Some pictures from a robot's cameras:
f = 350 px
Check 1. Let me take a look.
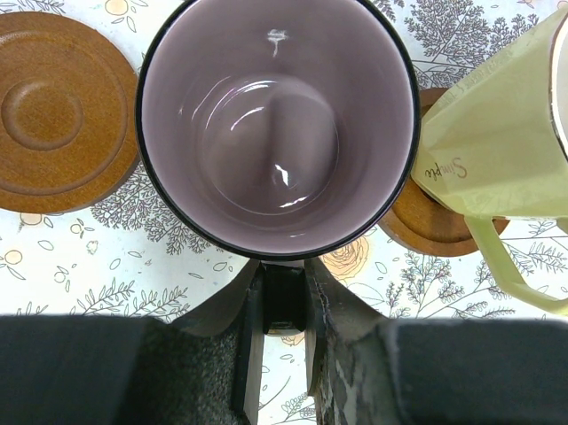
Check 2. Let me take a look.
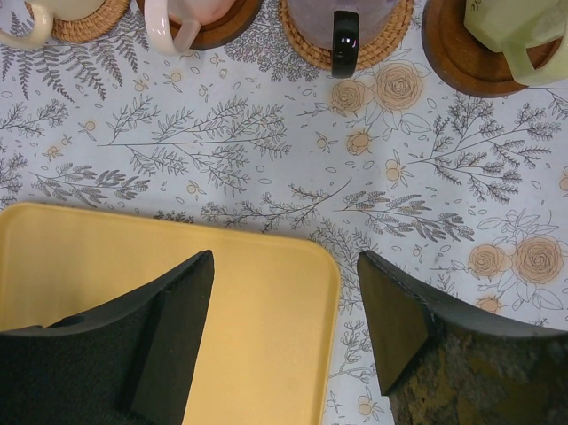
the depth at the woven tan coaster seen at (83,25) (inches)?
12in.
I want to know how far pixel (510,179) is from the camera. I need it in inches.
11in.
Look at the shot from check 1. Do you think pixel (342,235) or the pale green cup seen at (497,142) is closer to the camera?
Pixel (342,235).
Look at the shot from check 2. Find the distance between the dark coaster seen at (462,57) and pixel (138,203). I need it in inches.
11in.
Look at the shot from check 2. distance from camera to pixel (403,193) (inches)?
11in.
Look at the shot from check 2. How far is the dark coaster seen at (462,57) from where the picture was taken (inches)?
11in.
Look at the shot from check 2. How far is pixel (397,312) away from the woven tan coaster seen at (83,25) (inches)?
13in.
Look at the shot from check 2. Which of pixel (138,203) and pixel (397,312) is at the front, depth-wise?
Pixel (397,312).
